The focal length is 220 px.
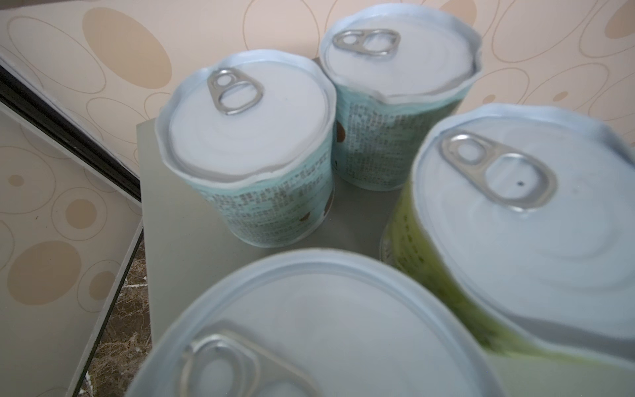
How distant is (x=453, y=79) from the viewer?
9.3 cm

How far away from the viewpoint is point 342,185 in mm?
144

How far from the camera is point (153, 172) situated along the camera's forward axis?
16.2cm

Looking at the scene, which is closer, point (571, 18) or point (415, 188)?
point (415, 188)

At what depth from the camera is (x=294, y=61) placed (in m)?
0.11

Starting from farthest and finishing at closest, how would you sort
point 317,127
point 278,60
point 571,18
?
point 571,18, point 278,60, point 317,127

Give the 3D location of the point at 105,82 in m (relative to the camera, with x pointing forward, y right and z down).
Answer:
(0.361, -0.340, -0.177)

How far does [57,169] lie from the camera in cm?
42.8

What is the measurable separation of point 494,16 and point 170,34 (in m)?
0.43

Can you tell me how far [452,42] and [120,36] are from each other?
0.41 metres

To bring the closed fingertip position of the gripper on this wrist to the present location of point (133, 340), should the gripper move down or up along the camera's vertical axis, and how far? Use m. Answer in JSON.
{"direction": "down", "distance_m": 0.206}

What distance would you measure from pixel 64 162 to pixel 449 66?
0.65 m

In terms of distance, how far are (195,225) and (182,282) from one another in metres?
0.03

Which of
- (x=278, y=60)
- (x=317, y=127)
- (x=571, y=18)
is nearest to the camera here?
(x=317, y=127)

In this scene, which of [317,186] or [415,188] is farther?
[317,186]

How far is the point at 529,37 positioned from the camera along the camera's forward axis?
302 millimetres

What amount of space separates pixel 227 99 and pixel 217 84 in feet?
0.04

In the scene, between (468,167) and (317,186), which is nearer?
(468,167)

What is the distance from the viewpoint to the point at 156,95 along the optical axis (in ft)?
1.25

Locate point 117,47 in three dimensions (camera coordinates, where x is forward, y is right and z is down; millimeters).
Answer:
(317, -281, -203)

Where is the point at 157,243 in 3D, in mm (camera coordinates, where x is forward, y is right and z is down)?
(135, -95, 25)

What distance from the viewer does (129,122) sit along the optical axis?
0.43m

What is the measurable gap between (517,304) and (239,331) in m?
0.07

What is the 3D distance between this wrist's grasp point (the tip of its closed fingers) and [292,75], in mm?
105

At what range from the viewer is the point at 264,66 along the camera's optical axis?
4.25 inches

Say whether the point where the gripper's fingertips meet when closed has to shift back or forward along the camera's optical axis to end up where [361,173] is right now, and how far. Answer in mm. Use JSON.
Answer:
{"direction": "forward", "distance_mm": 37}

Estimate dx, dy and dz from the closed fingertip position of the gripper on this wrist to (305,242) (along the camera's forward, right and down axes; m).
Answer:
(0.033, -0.004, -0.028)
